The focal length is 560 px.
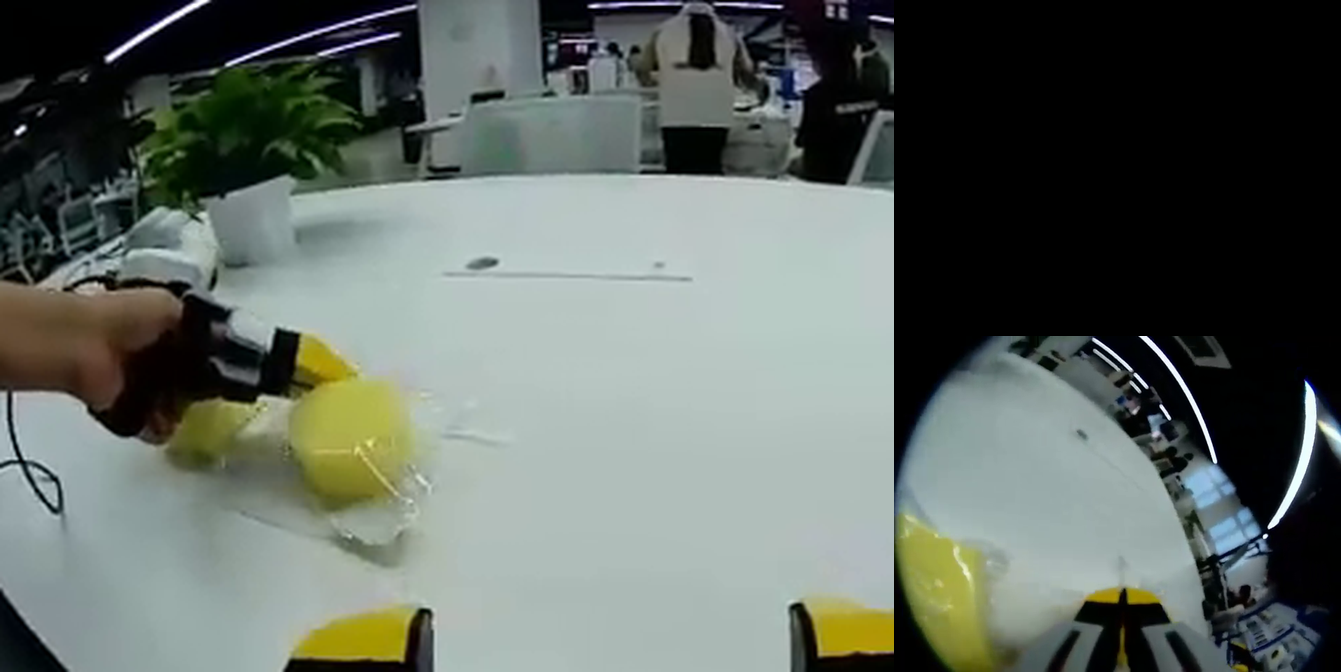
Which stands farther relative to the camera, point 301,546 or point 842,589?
point 301,546

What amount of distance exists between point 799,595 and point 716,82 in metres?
2.687

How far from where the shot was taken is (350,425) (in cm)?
33.4

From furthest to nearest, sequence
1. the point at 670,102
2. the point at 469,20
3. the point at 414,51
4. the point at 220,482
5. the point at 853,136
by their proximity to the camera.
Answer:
the point at 414,51, the point at 469,20, the point at 670,102, the point at 853,136, the point at 220,482

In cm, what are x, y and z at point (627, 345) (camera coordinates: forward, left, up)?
(43.1, -14.5, -0.7)

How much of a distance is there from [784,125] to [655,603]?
10.180 ft

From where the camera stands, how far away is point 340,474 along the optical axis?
32.6cm

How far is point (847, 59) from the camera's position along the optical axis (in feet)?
5.430

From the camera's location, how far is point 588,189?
979 mm

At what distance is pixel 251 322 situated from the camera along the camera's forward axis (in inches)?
13.54

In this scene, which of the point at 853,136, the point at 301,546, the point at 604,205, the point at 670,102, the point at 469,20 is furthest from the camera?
the point at 469,20

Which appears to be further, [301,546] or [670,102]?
[670,102]

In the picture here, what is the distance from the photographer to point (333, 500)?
0.331 m

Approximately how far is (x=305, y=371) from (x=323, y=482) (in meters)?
0.073

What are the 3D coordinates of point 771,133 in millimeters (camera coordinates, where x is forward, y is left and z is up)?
(2501, -1671, 1145)

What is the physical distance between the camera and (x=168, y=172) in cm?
81.2

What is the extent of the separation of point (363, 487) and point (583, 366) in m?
0.191

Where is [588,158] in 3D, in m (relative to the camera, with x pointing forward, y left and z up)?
(1.190, -0.303, 0.409)

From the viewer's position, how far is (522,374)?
422 millimetres

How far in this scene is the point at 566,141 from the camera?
3.956 feet

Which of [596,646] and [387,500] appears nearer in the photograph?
[596,646]

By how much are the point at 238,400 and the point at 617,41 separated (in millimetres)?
5826

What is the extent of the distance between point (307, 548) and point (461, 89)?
17.703ft
